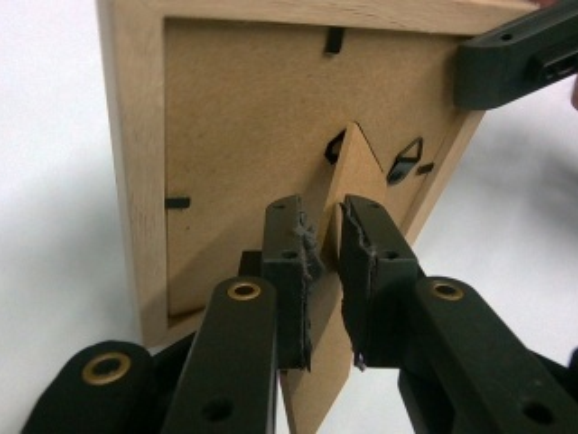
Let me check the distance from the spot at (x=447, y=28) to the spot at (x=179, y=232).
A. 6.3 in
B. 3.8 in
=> B
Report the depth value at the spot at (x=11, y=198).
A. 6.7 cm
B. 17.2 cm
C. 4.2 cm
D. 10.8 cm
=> B
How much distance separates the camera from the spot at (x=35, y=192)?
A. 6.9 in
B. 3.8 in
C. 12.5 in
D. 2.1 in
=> A
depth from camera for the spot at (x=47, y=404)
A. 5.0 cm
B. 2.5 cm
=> A
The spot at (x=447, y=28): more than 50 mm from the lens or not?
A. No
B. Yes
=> B
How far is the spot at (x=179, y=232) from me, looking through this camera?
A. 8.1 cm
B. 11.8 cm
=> B
